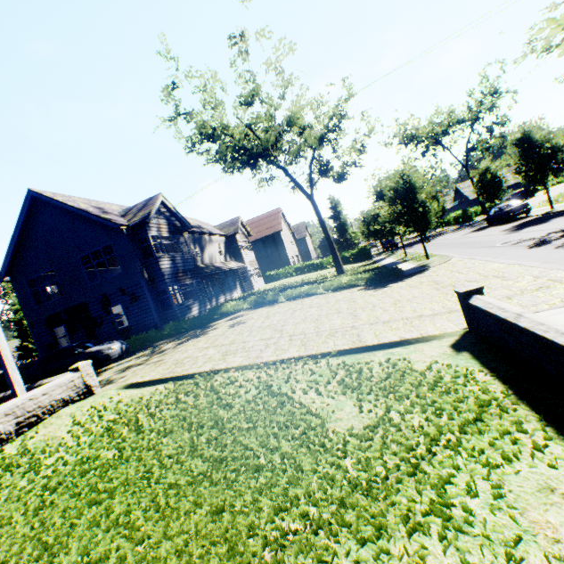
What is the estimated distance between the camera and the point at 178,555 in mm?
2923

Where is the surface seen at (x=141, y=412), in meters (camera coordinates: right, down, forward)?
(-3.18, 2.96, 6.43)

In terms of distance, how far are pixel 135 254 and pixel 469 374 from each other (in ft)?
59.4

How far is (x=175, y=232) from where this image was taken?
20720 mm

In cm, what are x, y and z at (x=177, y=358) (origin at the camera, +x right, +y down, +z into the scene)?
(-367, 270, 1003)

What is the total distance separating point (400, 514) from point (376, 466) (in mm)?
670

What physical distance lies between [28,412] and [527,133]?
32761mm

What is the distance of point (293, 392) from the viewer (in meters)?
5.67

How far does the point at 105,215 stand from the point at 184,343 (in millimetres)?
11219

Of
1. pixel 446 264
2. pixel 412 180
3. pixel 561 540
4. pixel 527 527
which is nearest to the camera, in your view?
pixel 561 540

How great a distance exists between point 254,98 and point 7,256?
65.3 ft

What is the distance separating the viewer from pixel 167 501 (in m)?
3.67

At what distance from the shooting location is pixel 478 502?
8.78ft

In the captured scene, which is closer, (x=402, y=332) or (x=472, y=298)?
(x=472, y=298)

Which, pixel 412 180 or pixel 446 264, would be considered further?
pixel 412 180

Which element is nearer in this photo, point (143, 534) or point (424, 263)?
point (143, 534)

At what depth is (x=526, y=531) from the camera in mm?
2329

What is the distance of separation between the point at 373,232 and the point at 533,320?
126 ft

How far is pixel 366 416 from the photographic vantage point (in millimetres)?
4395

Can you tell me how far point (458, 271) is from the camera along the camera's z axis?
12354 mm

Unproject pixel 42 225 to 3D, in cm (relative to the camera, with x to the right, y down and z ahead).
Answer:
(-1593, -372, 1893)

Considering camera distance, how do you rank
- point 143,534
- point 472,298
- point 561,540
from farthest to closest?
point 472,298 → point 143,534 → point 561,540

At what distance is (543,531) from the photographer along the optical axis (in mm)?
2292
